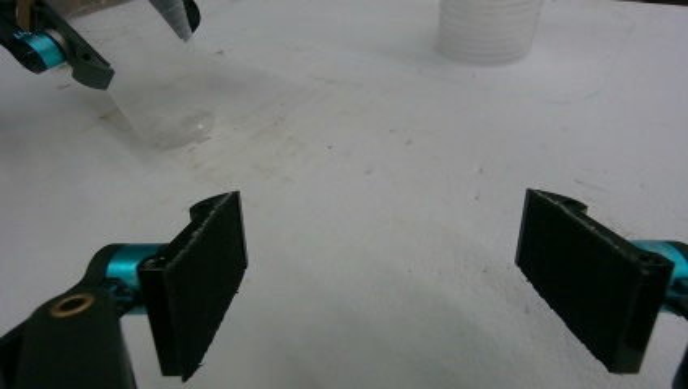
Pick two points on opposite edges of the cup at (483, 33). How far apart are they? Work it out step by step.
Physical size ≈ 6.4 cm
Opposite edges: (438, 33), (533, 33)
Size in the image = 533 - 438 = 95 px
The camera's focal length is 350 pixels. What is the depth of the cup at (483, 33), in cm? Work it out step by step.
Distance = focal length · physical size / size in the image = 350 · 6.4 / 95 = 23.6 cm
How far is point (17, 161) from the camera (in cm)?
22.5
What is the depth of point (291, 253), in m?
0.149
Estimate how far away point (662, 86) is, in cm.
21.0
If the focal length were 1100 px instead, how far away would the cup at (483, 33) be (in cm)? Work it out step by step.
Distance = focal length · physical size / size in the image = 1100 · 6.4 / 95 = 74.1 cm
